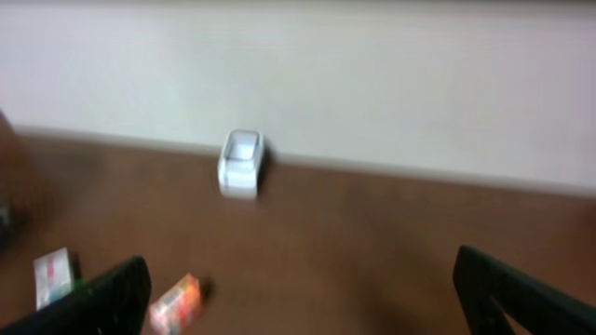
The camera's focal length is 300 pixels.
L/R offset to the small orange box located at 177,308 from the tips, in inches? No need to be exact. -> About 7 inches left, I think.
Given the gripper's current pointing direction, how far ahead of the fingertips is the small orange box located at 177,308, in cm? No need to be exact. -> 24 centimeters.
